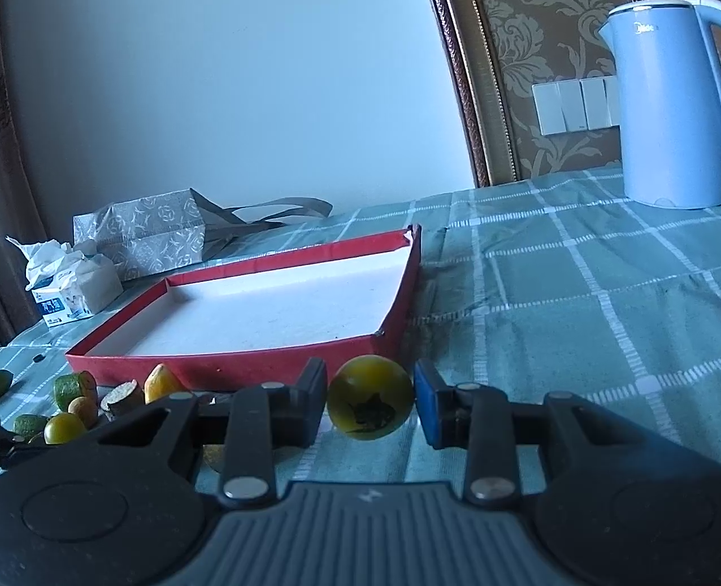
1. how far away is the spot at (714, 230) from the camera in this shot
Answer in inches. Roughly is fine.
11
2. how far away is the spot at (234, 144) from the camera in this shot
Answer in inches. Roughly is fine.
33
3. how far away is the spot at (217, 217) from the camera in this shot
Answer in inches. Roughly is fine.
26
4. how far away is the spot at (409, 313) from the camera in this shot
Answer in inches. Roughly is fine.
13
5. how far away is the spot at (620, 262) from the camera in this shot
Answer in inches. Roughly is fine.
12
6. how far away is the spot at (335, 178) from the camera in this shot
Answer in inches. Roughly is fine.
33
